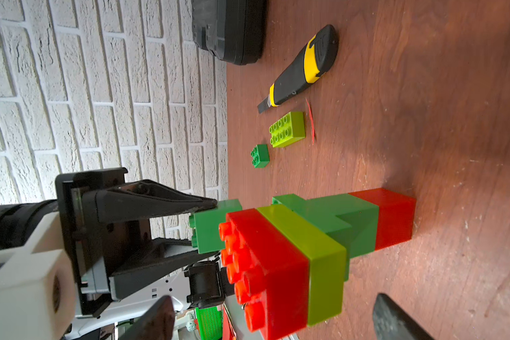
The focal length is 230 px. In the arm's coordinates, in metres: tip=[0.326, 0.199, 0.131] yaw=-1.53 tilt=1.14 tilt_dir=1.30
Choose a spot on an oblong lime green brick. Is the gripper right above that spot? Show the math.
Oblong lime green brick: pixel (325, 252)
Where the gripper would land: (445, 247)
Error right in the picture ≈ 0.005 m (measured in the arm's xy plane; from this camera angle, the point appears left of the landing spot)
Error up in the picture ≈ 0.022 m (measured in the arm's xy plane; from this camera angle, the point appears below the landing spot)
Picture right, in the arm's axes = (cos(yaw), sin(yaw)) = (cos(-1.53), sin(-1.53)) = (0.041, -0.999)
Picture up, in the arm's axes = (-sin(yaw), cos(yaw)) = (0.999, 0.041)
Move = error right × picture right + error up × picture up = 0.005 × (0.041, -0.999) + 0.022 × (0.999, 0.041) = (0.022, -0.004) m
New position = tip + move = (0.326, 0.199) + (0.022, -0.004) = (0.348, 0.195) m
Length of the move = √(0.022² + (-0.004)²) = 0.022 m
Lined up (within 0.02 m)? 0.022 ≥ 0.02, so no
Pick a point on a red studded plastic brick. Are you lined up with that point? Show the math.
Red studded plastic brick: pixel (264, 262)
Where the gripper would land: (445, 247)
Error right in the picture ≈ 0.000 m
Error up in the picture ≈ 0.021 m (measured in the arm's xy plane; from this camera angle, the point appears below the landing spot)
Picture right, in the arm's axes = (cos(yaw), sin(yaw)) = (cos(-1.53), sin(-1.53)) = (0.041, -0.999)
Picture up, in the arm's axes = (-sin(yaw), cos(yaw)) = (0.999, 0.041)
Move = error right × picture right + error up × picture up = 0.000 × (0.041, -0.999) + 0.021 × (0.999, 0.041) = (0.021, 0.001) m
New position = tip + move = (0.326, 0.199) + (0.021, 0.001) = (0.347, 0.200) m
Length of the move = √(0.021² + 0.001²) = 0.021 m
Lined up (within 0.02 m)? 0.021 ≥ 0.02, so no
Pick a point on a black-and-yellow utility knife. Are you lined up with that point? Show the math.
Black-and-yellow utility knife: pixel (313, 61)
Where the gripper would land: (445, 247)
Error right in the picture ≈ -0.131 m
Error up in the picture ≈ 0.135 m
Picture right, in the arm's axes = (cos(yaw), sin(yaw)) = (cos(-1.53), sin(-1.53)) = (0.041, -0.999)
Picture up, in the arm's axes = (-sin(yaw), cos(yaw)) = (0.999, 0.041)
Move = error right × picture right + error up × picture up = -0.131 × (0.041, -0.999) + 0.135 × (0.999, 0.041) = (0.129, 0.136) m
New position = tip + move = (0.326, 0.199) + (0.129, 0.136) = (0.455, 0.335) m
Length of the move = √(0.129² + 0.136²) = 0.187 m
Lined up (within 0.02 m)? 0.187 ≥ 0.02, so no
